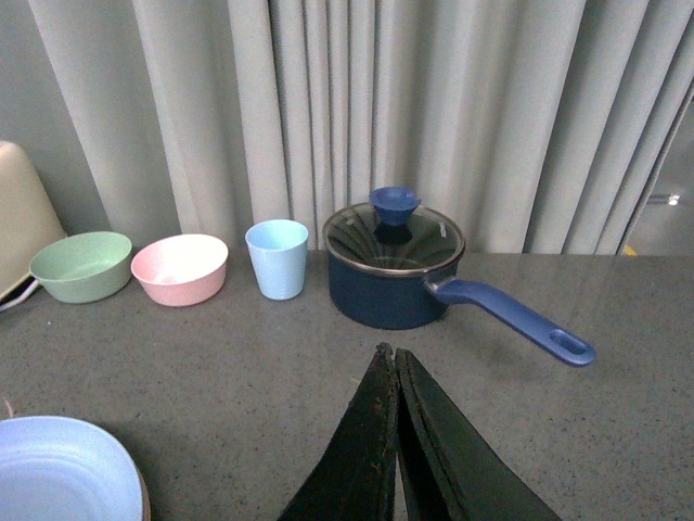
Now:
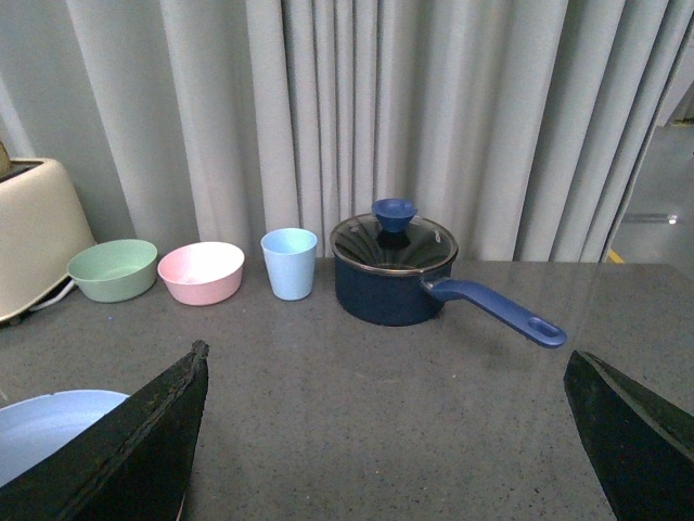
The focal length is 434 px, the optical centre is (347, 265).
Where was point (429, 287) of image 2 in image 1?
[434, 288]
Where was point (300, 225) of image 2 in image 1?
[290, 214]
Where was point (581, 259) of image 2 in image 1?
[597, 251]
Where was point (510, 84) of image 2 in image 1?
[525, 57]
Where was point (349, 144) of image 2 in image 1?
[344, 126]
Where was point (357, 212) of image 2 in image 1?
[353, 201]
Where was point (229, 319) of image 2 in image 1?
[211, 322]
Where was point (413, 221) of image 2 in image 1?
[416, 212]
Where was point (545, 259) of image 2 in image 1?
[558, 251]
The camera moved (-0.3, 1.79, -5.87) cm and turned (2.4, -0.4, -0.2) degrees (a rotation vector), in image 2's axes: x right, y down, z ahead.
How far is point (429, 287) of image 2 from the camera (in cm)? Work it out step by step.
Same point in image 1: (434, 288)
Lens distortion: small
With the camera's turn undone = (434, 288) rotated by (-2.4, 0.4, 0.2) degrees = (437, 307)
Parallax in y = 307 − 287 = 20 px
Pixels from centre = 307 − 265 = 42 px
Depth = (focal length × move down − pixels from centre × move ahead) / parallax = (434 × 1.79 − 42 × (-5.87)) / 20 = (776.86 − (-246.54)) / 20 = 1023.4 / 20 = 51.2 cm
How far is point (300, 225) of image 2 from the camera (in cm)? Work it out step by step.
Same point in image 1: (290, 214)
Lens distortion: small
With the camera's turn undone = (290, 214) rotated by (-2.4, 0.4, 0.2) degrees = (293, 232)
Parallax in x = 293 − 300 = -7 px, too small to triangulate
Estimated depth ≈ 69.7 cm
